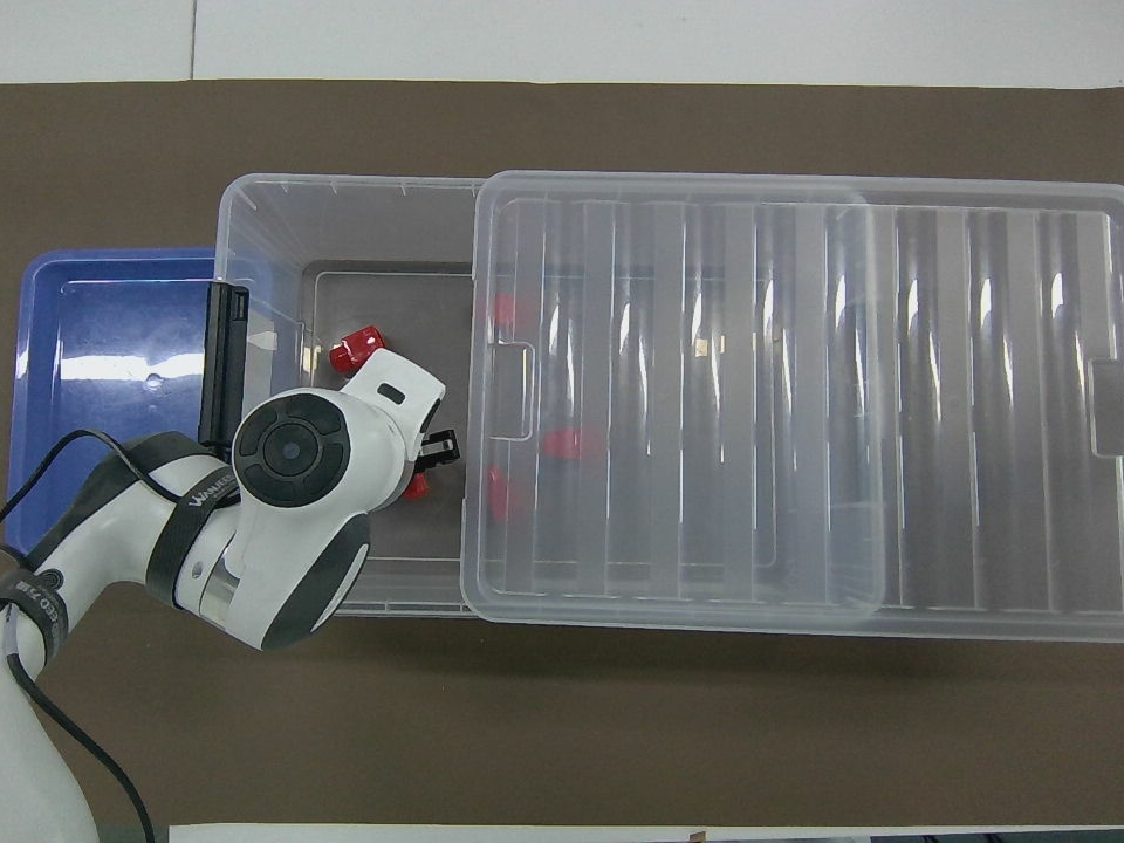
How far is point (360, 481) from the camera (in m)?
0.50
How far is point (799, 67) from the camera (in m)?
0.91
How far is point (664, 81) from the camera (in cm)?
89.7
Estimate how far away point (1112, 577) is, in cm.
65.5
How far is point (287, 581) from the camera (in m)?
0.50
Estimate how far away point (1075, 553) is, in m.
0.66
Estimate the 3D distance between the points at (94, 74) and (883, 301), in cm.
87.4
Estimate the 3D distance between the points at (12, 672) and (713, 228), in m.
0.60
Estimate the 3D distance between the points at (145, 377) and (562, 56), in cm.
57.9
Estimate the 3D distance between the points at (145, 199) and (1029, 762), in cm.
110.6
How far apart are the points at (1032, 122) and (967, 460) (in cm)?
46.8
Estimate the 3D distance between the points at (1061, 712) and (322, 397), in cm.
80.7
